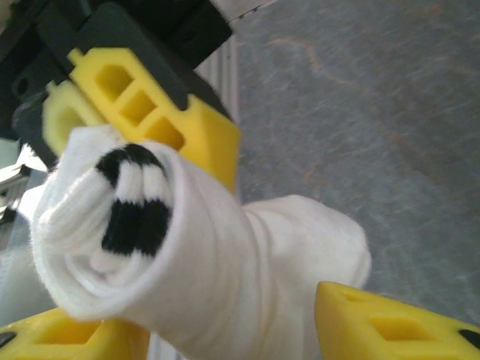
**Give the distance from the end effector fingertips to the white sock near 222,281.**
My estimate: 2.6 centimeters.

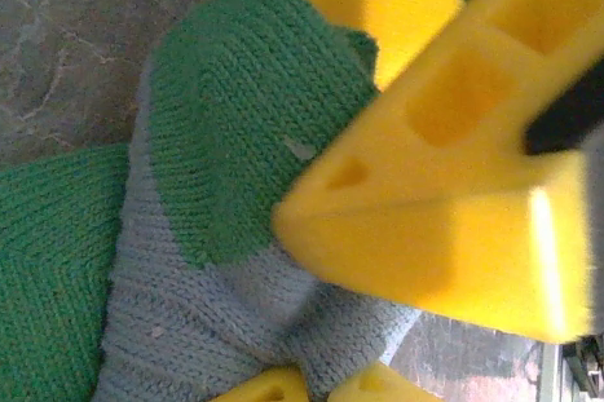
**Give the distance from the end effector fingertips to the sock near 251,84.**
My estimate: 5.7 centimeters.

